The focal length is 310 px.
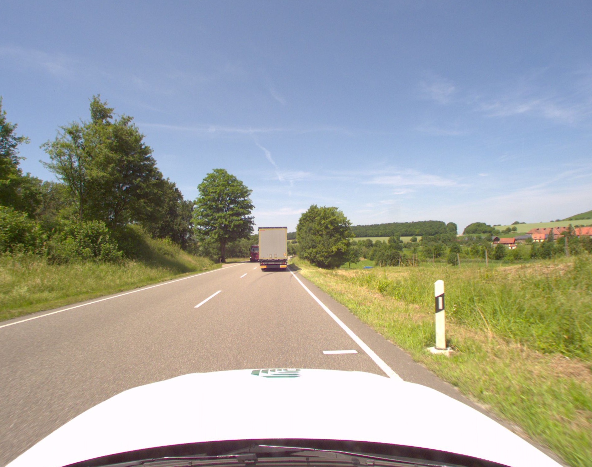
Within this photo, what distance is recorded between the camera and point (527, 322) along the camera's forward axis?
18.7ft

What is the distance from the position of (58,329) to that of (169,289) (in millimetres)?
7577

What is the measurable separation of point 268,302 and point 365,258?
569 cm

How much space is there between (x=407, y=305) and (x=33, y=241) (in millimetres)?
18709

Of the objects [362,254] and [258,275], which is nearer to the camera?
[362,254]

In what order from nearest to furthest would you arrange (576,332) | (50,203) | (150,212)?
(576,332)
(150,212)
(50,203)

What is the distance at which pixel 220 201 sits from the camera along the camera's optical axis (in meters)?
60.5

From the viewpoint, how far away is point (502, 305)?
6159mm

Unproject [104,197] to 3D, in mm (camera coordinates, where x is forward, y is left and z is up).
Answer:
(23545, 15472, 2908)

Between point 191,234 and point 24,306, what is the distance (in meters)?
55.7

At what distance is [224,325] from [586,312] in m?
6.26

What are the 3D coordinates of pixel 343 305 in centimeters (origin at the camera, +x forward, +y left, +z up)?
(891, -134, -208)

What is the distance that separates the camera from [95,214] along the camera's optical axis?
2504 cm

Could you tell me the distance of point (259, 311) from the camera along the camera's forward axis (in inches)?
311

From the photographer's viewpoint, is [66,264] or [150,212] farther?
[150,212]

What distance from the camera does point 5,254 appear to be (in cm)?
1311

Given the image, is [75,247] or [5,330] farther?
[75,247]

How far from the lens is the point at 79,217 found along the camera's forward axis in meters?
23.9

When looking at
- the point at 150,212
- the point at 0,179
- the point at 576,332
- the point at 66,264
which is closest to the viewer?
the point at 576,332

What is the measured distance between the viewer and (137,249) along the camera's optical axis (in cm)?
2647

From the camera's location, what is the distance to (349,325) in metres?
6.31

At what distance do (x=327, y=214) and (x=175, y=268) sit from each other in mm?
37035

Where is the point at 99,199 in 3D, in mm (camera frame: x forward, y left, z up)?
(23641, 15976, 2694)
